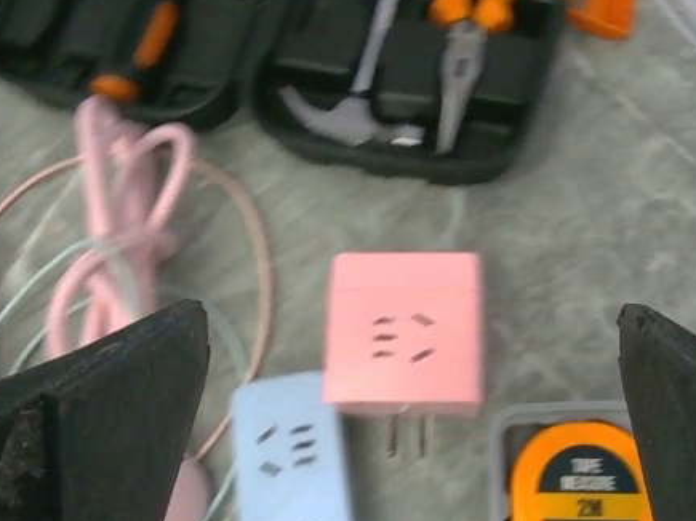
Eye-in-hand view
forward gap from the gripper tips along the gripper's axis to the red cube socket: 6.7cm
